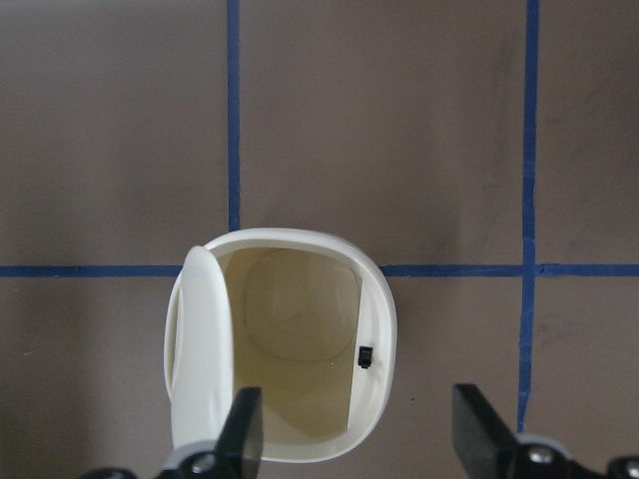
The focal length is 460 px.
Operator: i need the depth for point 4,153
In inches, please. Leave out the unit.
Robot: 15.5
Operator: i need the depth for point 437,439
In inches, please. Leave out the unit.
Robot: 15.3
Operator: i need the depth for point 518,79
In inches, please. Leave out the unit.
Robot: 14.4
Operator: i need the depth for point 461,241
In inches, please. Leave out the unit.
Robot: 14.8
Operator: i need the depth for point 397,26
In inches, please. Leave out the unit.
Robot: 14.5
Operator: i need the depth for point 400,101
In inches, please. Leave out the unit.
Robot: 14.6
